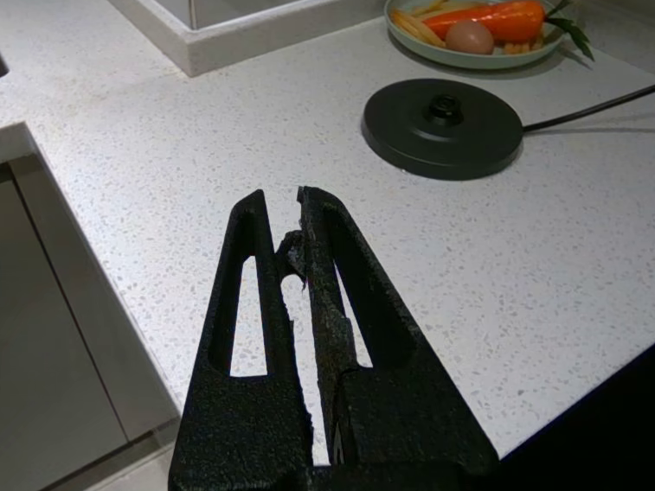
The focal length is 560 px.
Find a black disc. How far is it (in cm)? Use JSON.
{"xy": [439, 126], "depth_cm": 50.4}
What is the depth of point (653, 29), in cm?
59.6
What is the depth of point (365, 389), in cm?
8.2
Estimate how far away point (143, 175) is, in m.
0.494
